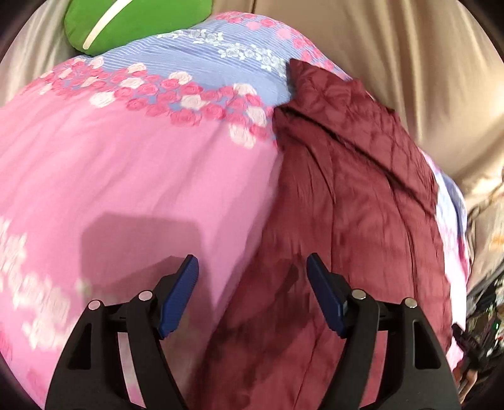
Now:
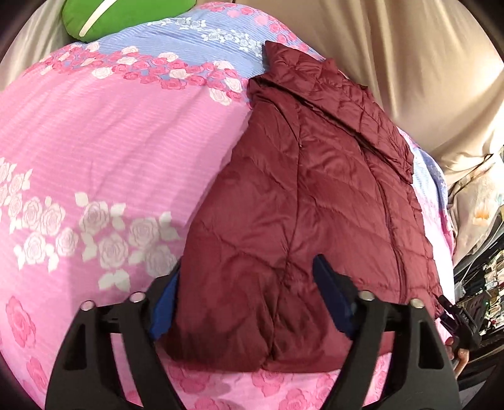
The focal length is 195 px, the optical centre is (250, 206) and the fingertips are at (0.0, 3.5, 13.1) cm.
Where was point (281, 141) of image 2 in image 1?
[314, 200]
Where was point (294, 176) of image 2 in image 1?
[329, 248]
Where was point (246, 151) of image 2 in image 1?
[278, 231]
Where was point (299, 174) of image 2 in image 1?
[333, 245]
